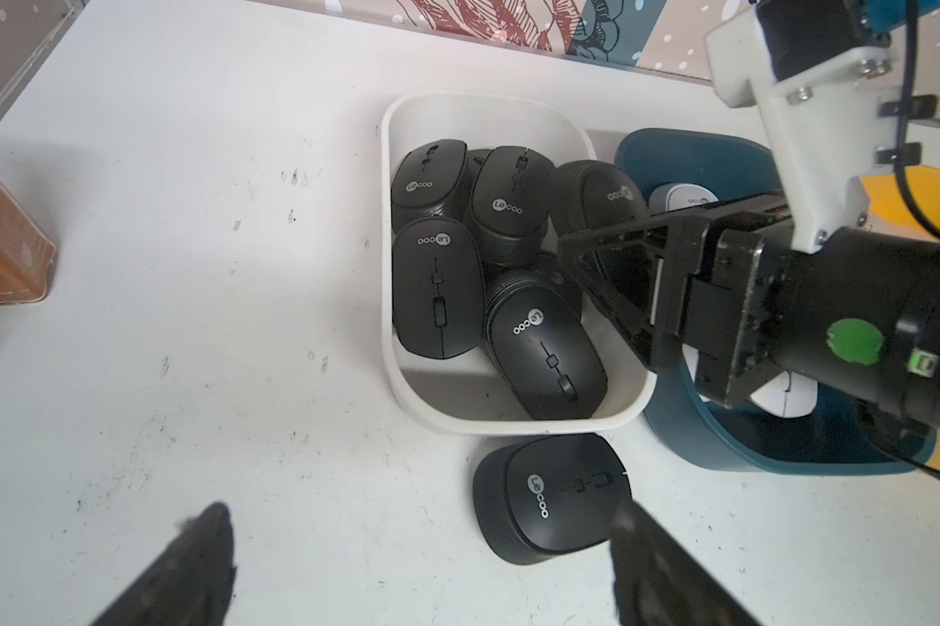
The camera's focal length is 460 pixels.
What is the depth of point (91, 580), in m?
0.232
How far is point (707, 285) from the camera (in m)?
0.174
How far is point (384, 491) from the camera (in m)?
0.272
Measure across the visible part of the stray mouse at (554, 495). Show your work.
Actual size ≈ 9.6 cm
Opposite edges: (476, 516), (627, 477)
Size in the image = √((627 − 476)² + (516 − 477)²) = 156 px
